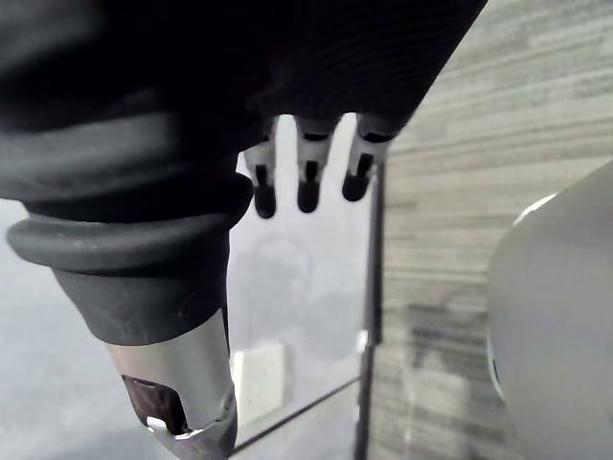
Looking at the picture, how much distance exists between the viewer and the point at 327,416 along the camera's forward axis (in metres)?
0.48

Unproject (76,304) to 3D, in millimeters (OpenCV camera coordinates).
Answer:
(-48, 14, 62)

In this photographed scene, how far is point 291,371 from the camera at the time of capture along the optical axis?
401mm

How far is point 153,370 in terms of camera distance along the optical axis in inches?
2.63

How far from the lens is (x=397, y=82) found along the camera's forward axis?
2.69 inches

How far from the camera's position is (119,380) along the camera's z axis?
226 millimetres

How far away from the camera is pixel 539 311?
16.3cm

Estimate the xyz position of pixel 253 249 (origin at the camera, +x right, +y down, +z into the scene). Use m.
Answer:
(-0.052, 0.011, 0.337)

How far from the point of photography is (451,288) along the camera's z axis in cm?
54.2

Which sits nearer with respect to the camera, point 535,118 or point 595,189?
point 595,189

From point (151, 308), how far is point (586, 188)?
243mm

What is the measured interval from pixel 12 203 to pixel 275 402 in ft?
1.12

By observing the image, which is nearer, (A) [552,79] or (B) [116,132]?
(B) [116,132]

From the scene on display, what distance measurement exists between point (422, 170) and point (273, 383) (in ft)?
1.61

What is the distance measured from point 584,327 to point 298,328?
31.6 cm

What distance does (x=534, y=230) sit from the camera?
7.40 inches

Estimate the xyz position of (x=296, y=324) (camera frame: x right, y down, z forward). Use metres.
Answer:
(-0.002, 0.120, 0.407)

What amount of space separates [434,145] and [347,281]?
33.1 centimetres

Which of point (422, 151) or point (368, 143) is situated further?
point (422, 151)

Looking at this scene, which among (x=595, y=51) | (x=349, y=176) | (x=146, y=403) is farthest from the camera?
(x=595, y=51)

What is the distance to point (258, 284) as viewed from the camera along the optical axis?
346 millimetres

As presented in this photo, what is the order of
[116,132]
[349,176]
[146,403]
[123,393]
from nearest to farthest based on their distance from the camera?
1. [116,132]
2. [146,403]
3. [349,176]
4. [123,393]

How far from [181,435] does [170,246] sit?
56 millimetres
